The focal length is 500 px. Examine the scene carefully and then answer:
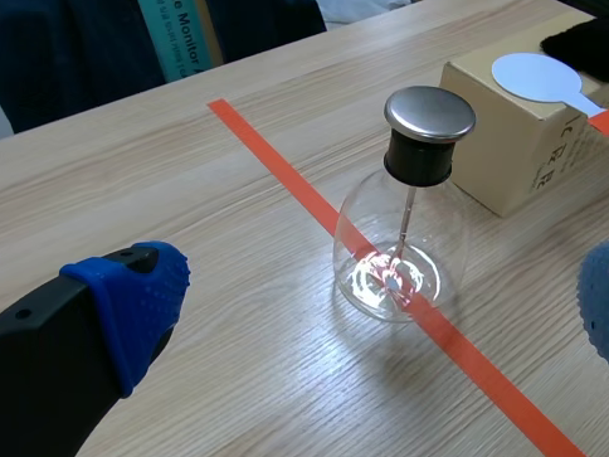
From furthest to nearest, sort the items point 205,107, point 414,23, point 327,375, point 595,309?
point 414,23 → point 205,107 → point 327,375 → point 595,309

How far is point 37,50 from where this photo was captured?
0.57m

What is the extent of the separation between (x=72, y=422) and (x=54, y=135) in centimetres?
49.4

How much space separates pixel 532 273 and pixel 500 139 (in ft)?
0.36

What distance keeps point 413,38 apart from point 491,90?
29.3cm

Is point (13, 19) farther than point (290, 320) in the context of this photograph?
Yes

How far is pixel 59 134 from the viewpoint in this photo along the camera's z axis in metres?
0.51

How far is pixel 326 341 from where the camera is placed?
1.119 ft

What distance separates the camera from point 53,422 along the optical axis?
0.08m

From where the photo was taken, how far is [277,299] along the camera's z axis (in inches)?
14.44

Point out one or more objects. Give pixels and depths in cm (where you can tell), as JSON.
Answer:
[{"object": "cardboard box", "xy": [524, 157], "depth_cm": 36.9}, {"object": "clear glass flask electroscope", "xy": [400, 239]}]

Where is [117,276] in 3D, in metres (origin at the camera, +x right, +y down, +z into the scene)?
(-0.032, 0.008, 0.088)

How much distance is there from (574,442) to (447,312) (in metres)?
0.12

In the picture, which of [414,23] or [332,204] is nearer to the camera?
[332,204]

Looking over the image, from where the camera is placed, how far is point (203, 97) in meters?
0.55

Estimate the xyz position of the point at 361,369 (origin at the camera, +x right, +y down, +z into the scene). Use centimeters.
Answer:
(3.8, 9.4, 32.6)

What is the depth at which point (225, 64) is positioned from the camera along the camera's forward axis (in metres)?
0.59

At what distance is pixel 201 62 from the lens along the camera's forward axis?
2.153 feet
